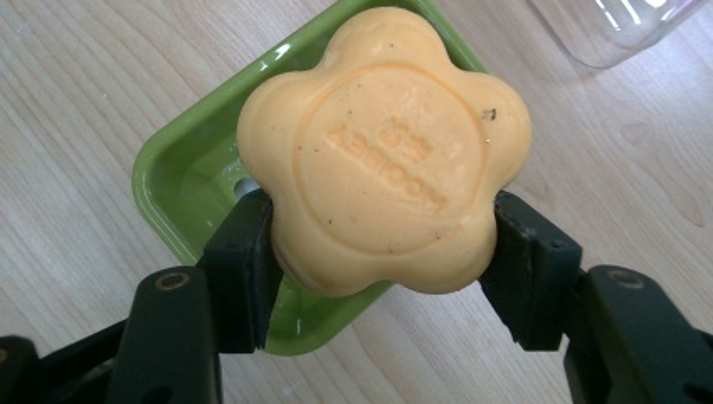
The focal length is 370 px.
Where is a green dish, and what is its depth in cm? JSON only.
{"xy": [189, 170], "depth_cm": 13.9}
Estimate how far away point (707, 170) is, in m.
0.18
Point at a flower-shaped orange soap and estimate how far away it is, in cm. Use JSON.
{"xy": [384, 135], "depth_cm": 6.8}
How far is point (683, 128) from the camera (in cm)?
18.2
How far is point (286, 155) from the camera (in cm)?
7.0
